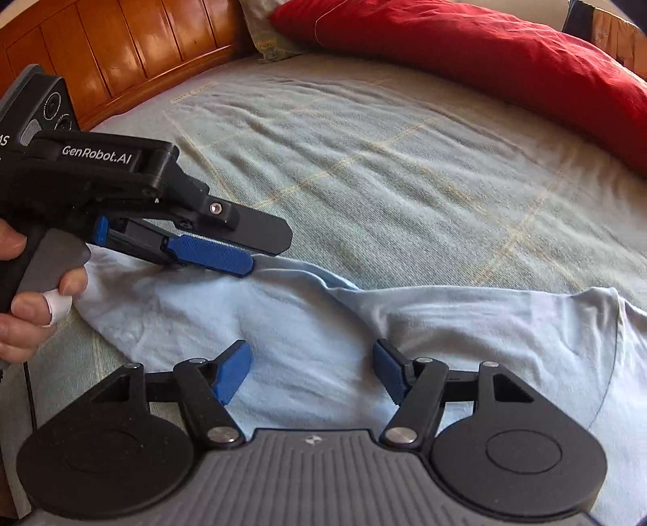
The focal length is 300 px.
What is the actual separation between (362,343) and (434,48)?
0.53 m

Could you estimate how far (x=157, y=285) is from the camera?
19.5 cm

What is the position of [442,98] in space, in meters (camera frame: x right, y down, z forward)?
(0.190, -0.264, 0.356)

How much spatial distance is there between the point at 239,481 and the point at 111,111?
997 mm

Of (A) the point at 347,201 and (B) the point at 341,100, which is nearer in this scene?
(A) the point at 347,201

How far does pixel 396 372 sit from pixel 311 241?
0.12m

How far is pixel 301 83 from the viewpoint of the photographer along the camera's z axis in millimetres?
447

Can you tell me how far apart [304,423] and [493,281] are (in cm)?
14.1

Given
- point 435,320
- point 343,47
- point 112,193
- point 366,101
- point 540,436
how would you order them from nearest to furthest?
1. point 540,436
2. point 112,193
3. point 435,320
4. point 366,101
5. point 343,47

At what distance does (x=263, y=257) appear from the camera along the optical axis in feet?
0.65

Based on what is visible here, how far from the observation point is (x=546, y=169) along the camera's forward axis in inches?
9.26

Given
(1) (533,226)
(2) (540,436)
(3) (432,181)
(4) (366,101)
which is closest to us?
(2) (540,436)

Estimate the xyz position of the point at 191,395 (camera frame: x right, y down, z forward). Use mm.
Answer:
(-32, 31, 71)

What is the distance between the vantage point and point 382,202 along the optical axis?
0.729ft

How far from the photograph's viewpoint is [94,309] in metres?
0.19

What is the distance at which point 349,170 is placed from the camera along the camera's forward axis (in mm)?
255

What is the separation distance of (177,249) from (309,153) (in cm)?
16.8

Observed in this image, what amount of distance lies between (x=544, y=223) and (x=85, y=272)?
0.33 meters

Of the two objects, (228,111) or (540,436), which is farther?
(228,111)

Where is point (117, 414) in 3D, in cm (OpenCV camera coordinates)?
(-4.7, 3.3, 5.5)

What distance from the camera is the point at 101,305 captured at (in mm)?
192

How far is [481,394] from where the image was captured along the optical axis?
0.222ft

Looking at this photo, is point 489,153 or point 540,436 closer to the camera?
point 540,436
